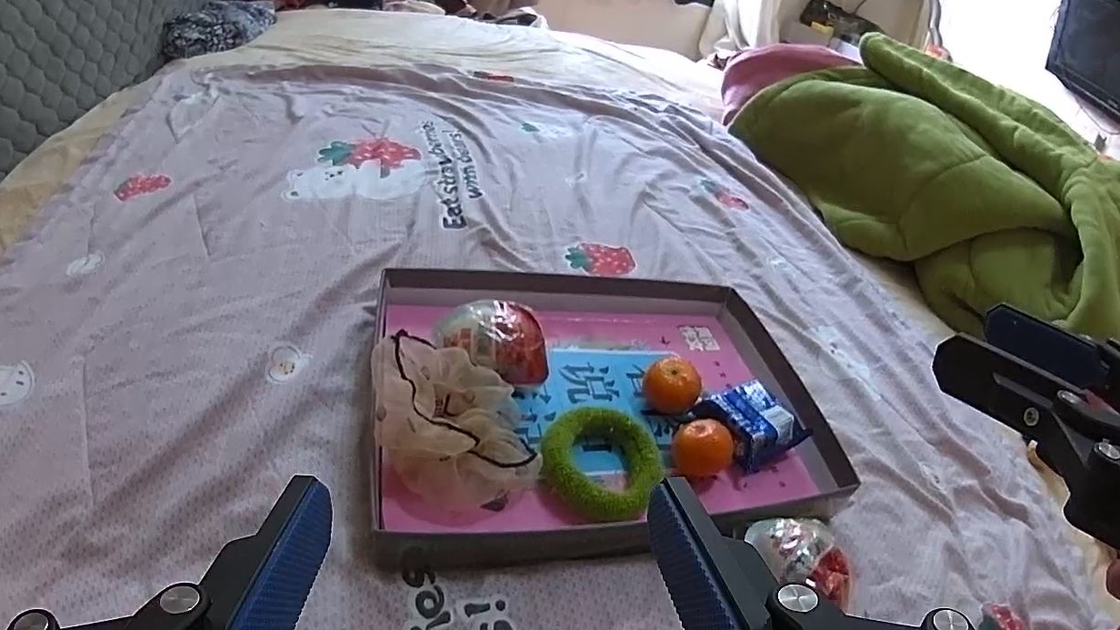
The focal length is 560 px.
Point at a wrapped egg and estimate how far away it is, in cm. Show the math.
Location: (494, 338)
Opposite edges: (454, 310), (547, 362)
Size in pixels = √((547 - 454)² + (362 - 310)²) = 107 px
Real size ≈ 6.8 cm
Depth = focal length × real size / size in pixels = 560 × 6.8 / 107 = 35.6 cm
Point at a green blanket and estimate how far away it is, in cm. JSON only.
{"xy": [968, 188], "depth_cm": 52.1}
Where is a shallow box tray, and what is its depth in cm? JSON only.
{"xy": [746, 351], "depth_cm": 43.0}
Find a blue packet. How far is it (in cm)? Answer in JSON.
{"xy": [759, 425], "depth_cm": 33.3}
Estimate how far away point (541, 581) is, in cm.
26.7
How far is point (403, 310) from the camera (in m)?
0.417
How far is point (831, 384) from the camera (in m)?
0.427
